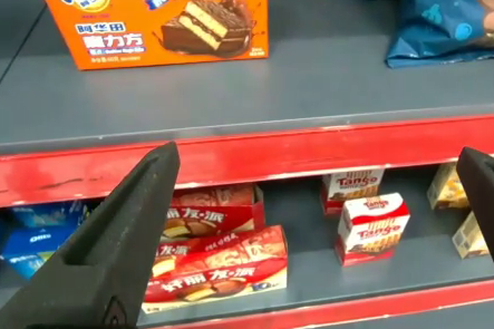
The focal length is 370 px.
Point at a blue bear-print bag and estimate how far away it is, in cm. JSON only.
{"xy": [487, 11], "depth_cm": 30.4}
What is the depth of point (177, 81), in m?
0.32
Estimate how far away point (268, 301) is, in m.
0.57
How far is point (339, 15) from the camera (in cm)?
40.0
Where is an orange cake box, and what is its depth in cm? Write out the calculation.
Pixel: (152, 11)
Endpoints: (54, 18), (268, 18)
Size in pixels = 268 - 54 = 214 px
True size ≈ 16.9 cm
Distance from the camera = focal length * true size / size in pixels = 370 * 16.9 / 214 = 29.2 cm
